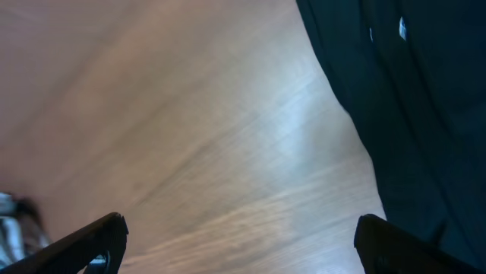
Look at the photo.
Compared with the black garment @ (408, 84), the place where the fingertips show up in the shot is lower.
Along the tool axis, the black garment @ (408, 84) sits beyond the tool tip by 20.2 centimetres.
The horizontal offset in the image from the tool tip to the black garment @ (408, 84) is 18.7 centimetres to the right.
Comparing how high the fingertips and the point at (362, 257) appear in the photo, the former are higher.
